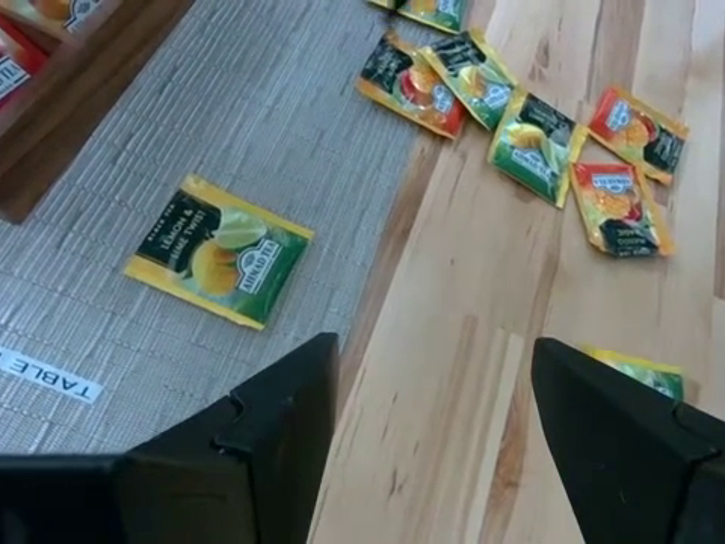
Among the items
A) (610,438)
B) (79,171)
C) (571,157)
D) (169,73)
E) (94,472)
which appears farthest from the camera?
(571,157)

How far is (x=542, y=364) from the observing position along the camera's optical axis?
0.097 m

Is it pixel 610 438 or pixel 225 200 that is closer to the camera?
pixel 610 438

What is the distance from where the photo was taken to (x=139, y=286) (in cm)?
25.9

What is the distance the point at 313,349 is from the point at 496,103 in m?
0.303

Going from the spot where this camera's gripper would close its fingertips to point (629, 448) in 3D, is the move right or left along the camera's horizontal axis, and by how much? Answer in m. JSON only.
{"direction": "right", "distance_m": 0.020}

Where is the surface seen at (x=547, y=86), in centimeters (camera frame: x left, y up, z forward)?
(-14.4, 14.4, 37.1)

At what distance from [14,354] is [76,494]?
0.810 feet

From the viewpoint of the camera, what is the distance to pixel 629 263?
325mm

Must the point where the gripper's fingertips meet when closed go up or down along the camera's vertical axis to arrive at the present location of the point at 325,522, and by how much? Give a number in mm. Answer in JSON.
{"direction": "down", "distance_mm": 100}

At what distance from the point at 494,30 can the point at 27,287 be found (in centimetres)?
35.9

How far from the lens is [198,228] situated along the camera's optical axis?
0.896 ft

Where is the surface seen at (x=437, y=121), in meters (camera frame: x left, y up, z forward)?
(-0.052, 0.103, 0.333)

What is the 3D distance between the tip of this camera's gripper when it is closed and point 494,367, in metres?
0.184

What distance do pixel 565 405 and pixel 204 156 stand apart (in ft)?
0.854

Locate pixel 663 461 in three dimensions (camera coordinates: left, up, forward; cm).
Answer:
(-3.9, -2.5, 6.0)

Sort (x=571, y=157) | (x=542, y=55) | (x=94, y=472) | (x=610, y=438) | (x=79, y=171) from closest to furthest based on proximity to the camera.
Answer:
1. (x=94, y=472)
2. (x=610, y=438)
3. (x=79, y=171)
4. (x=571, y=157)
5. (x=542, y=55)

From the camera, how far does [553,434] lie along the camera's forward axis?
0.303 feet

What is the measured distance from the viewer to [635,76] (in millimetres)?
397

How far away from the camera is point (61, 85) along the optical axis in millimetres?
253

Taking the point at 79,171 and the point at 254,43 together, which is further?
the point at 254,43

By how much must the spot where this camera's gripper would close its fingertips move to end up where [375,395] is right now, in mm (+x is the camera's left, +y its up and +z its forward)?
(12, -46, 153)

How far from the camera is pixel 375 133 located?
0.323m

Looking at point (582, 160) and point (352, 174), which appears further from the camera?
point (582, 160)

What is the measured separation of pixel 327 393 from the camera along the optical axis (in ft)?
0.302

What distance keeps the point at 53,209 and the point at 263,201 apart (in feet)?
0.347

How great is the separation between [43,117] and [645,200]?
1.232 feet
